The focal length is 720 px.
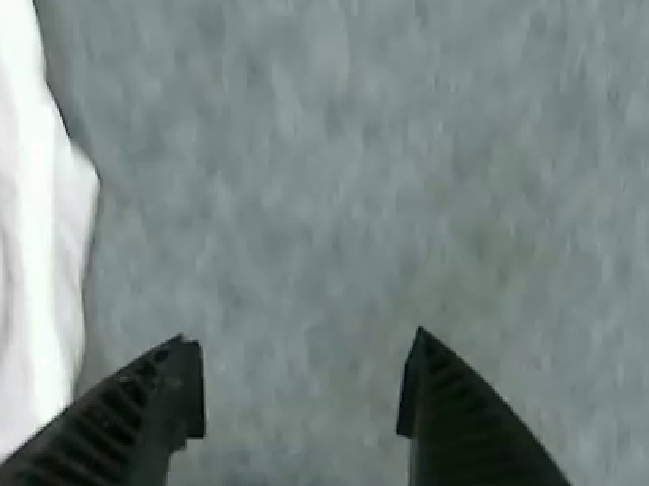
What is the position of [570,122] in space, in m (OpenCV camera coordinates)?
(0.104, -0.051, 0.319)

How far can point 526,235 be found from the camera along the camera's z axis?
32.0 centimetres

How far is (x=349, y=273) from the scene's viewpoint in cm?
28.9

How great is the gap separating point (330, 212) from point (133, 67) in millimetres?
91

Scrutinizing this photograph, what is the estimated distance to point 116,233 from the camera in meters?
0.250

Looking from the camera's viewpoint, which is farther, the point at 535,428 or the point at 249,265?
the point at 535,428

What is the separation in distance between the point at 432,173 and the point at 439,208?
0.049 ft

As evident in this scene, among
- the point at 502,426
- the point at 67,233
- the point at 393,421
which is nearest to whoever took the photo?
the point at 502,426

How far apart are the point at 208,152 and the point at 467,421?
6.78 inches

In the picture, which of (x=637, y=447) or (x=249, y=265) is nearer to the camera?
(x=249, y=265)

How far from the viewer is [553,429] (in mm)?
346

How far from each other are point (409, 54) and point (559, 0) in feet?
0.234

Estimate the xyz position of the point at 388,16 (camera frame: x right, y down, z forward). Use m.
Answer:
(0.024, -0.085, 0.276)

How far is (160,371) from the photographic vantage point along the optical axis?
12.0 cm

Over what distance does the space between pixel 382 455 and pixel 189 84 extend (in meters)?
0.175

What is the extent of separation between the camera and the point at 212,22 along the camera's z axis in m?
0.250

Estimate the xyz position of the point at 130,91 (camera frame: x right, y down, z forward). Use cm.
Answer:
(-6.6, -5.2, 24.3)

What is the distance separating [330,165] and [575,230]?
0.404 feet

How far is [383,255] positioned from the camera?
0.964ft

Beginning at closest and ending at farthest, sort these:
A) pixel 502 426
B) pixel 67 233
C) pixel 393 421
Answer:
pixel 502 426
pixel 67 233
pixel 393 421

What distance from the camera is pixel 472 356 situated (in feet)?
1.051

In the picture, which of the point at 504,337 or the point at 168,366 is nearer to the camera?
the point at 168,366

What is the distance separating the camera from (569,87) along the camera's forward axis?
12.42 inches
